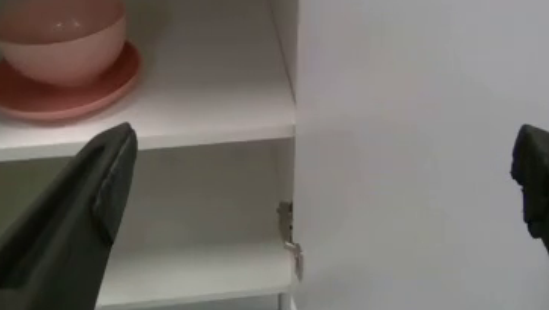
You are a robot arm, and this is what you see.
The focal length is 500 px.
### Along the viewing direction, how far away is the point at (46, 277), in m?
Around 0.079 metres

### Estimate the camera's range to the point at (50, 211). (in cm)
Around 9.3 centimetres

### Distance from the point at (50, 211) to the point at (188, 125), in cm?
Around 41.9 centimetres

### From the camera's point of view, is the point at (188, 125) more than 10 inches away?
Yes

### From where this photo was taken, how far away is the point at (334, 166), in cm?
Around 40.2 centimetres

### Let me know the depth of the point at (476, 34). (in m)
Around 0.193 metres

